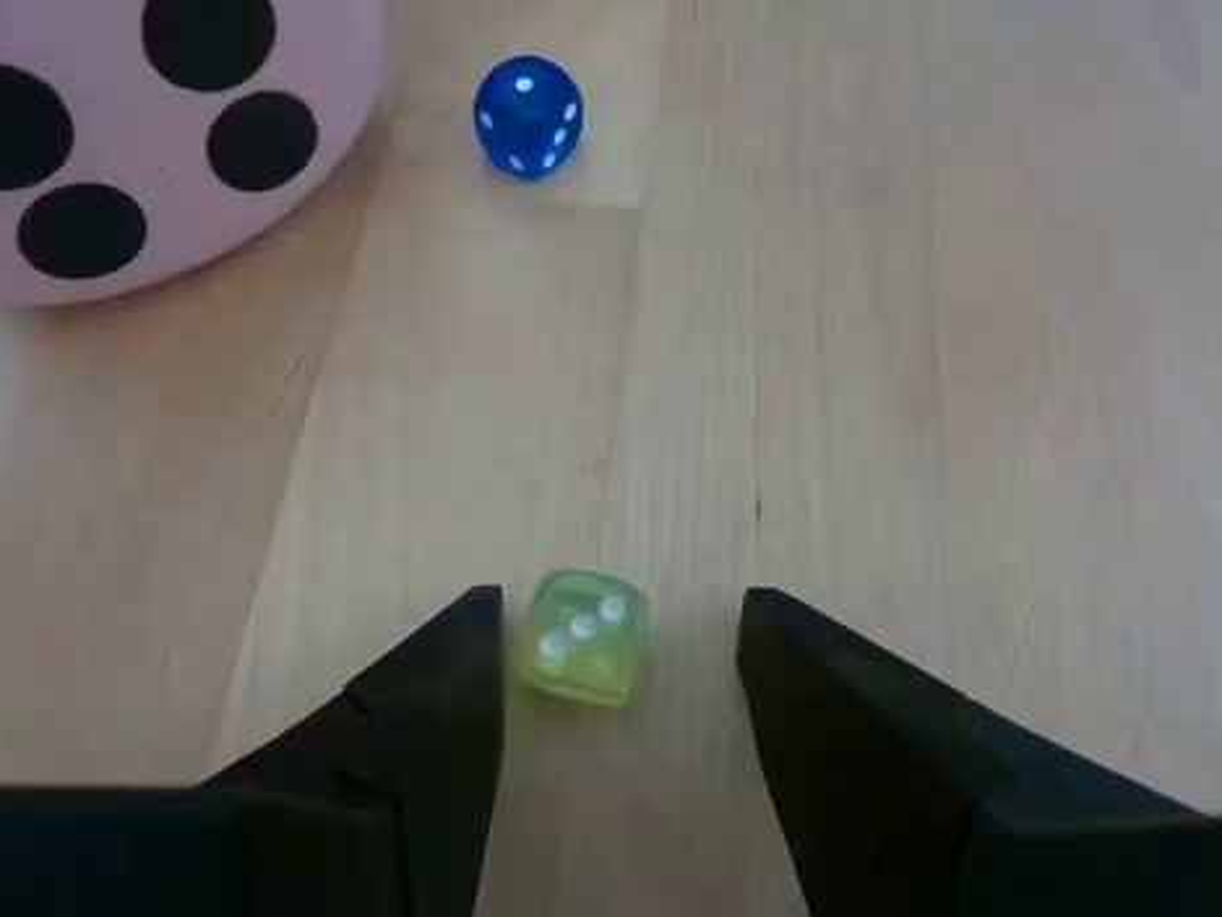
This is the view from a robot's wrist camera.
1. To grasp the tiny blue die at pixel (532, 118), what opening width is needed? [mm] Roughly is fine. Digits only.
18
2. Which of the two, the tiny yellow-green die at pixel (587, 642) or the tiny blue die at pixel (532, 118), is further from the camera?
tiny blue die
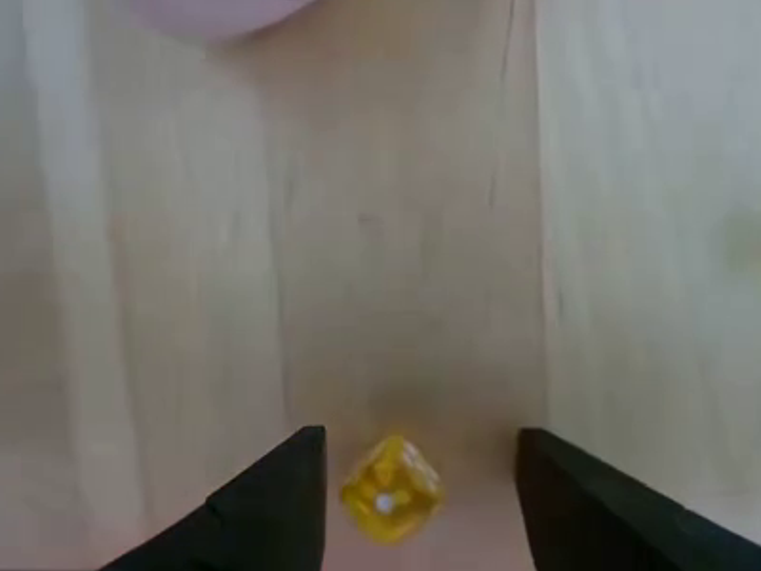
3. To grasp the tiny yellow die at pixel (390, 488), what opening width is needed? [mm] Roughly is fine. Digits only.
17
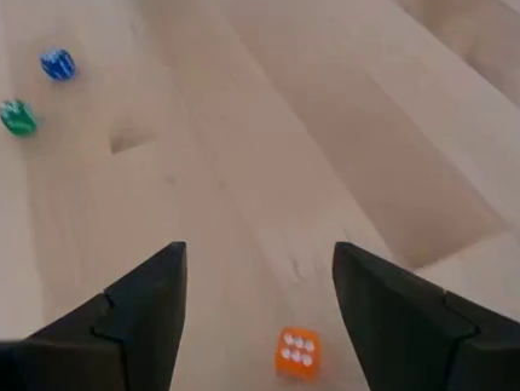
4. To grasp the tiny green die at pixel (17, 118), what opening width is needed? [mm] Roughly is fine. Digits only.
17
